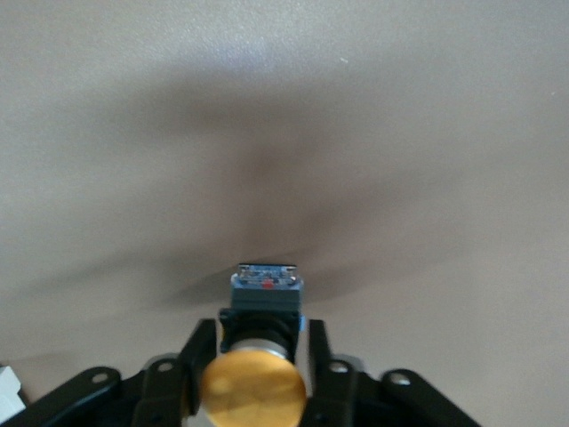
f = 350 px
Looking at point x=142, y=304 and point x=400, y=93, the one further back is point x=142, y=304.
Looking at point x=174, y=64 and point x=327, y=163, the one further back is point x=327, y=163.
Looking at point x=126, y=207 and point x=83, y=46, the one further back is point x=126, y=207.
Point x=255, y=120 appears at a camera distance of 160 mm.
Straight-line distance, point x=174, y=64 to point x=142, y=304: 126 mm.
